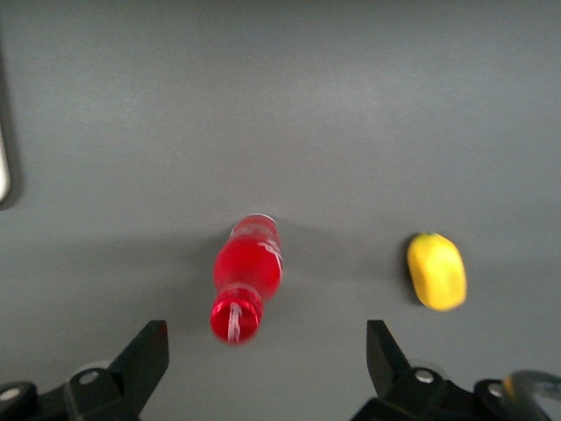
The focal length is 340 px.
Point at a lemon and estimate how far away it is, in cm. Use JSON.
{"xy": [436, 271], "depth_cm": 33.0}
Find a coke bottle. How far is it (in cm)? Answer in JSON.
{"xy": [247, 274], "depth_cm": 21.6}
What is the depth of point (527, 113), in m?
0.354
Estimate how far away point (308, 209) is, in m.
0.360
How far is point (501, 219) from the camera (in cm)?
36.9
